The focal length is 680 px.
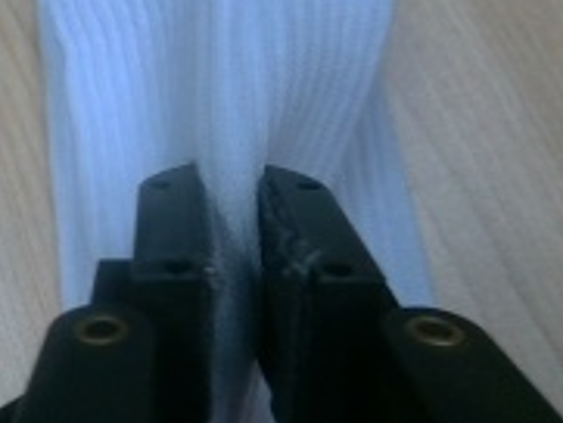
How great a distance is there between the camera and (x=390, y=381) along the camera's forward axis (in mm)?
71

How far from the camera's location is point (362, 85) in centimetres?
12.7

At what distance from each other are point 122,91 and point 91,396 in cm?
7.6

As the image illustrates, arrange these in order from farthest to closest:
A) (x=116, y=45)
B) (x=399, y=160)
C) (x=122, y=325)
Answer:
(x=399, y=160) > (x=116, y=45) > (x=122, y=325)

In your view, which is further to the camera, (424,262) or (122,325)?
(424,262)

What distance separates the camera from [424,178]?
148mm

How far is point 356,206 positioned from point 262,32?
37 millimetres

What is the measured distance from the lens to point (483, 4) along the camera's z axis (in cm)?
16.2

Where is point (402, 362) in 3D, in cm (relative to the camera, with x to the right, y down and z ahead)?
(1.1, 1.5, 6.9)

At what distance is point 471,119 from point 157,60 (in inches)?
2.76

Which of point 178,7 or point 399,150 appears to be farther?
point 399,150

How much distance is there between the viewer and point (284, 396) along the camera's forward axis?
83 mm

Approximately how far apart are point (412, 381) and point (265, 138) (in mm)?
55

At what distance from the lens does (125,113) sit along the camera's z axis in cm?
12.3

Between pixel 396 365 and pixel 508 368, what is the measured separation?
0.40 inches

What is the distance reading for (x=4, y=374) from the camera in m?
0.123

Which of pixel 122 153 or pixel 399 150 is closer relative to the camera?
pixel 122 153

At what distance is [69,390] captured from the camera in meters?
0.060

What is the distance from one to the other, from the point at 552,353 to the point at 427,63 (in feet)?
0.211

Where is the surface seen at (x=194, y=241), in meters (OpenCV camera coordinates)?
(-0.011, 0.004, 0.085)

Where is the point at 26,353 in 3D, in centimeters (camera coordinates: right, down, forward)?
(-4.9, 2.7, 12.4)

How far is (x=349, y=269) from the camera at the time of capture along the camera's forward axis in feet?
0.266

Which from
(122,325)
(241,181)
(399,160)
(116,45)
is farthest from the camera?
(399,160)
